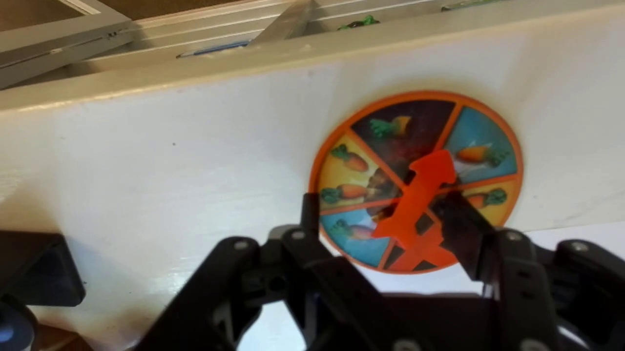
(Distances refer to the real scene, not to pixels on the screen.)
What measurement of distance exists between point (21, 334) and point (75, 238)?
0.048m

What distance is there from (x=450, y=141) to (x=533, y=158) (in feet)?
0.128

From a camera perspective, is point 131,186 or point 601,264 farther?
point 131,186

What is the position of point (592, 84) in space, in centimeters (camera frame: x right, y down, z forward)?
(10.8, -3.6, 14.0)

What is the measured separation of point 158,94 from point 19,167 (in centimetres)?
7.9

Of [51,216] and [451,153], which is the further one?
[51,216]

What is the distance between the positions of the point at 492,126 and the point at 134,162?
0.156 meters

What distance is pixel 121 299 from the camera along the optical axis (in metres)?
0.209

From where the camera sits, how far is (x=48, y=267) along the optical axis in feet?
0.608

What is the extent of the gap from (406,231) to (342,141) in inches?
2.27

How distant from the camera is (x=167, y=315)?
3.39 inches

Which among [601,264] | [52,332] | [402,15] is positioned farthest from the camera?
[402,15]

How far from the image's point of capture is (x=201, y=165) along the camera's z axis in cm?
16.2

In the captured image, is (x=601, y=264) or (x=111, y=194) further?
(x=111, y=194)

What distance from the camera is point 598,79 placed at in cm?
13.9

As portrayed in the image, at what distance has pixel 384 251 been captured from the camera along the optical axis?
0.181 meters

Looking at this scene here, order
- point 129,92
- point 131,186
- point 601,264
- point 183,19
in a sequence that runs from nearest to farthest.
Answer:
point 601,264, point 129,92, point 131,186, point 183,19

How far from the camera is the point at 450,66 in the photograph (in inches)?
5.40

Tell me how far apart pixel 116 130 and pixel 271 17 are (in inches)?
38.47

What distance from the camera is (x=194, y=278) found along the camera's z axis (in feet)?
0.326

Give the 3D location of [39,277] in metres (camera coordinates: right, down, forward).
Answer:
(-0.146, 0.053, 0.189)

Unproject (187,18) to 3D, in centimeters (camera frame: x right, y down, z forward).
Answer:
(-38.7, -48.1, 108.4)

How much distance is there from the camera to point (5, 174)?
6.52 inches
